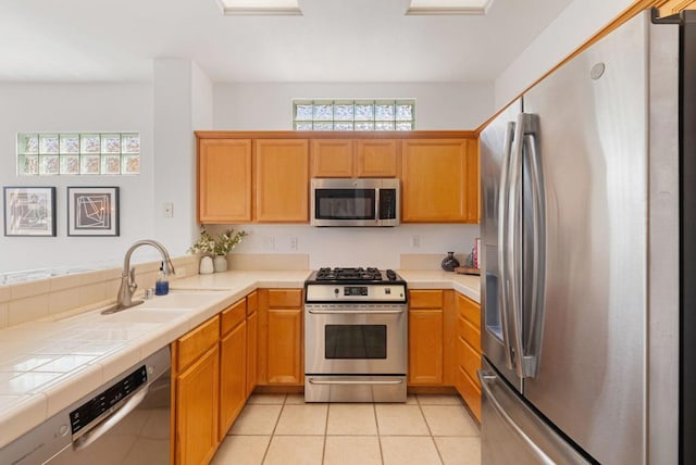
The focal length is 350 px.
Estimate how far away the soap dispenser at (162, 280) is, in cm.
219.7
